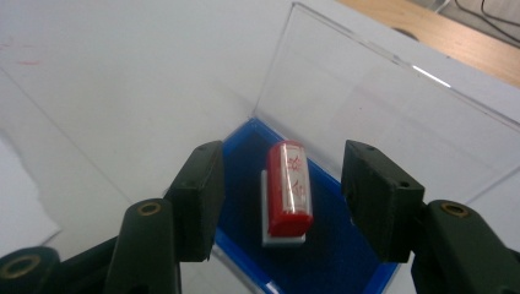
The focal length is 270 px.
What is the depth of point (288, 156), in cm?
14.2
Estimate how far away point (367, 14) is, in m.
0.329
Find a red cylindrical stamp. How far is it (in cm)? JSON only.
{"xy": [290, 201], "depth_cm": 12.9}
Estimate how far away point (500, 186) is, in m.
0.201
